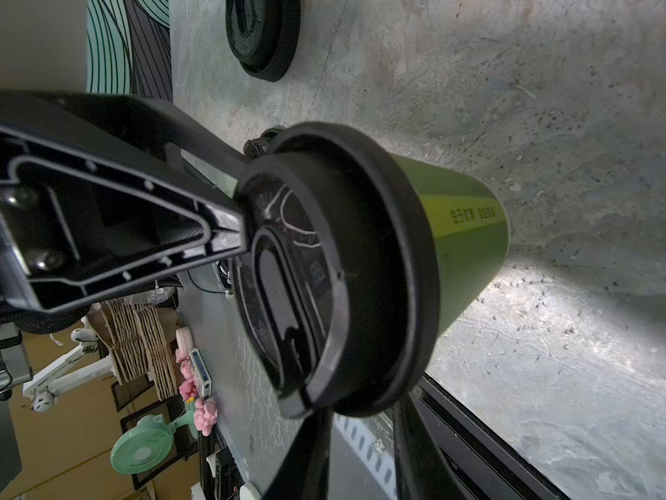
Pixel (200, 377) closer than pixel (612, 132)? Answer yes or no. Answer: No.
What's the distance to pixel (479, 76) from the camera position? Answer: ~141 mm.
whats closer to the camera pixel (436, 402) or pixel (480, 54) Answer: Pixel (480, 54).
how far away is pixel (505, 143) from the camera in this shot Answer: ~136 mm.
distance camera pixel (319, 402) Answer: ~69 mm.
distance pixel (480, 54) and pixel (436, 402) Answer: ~205 mm.
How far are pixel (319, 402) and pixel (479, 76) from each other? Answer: ~162 mm.
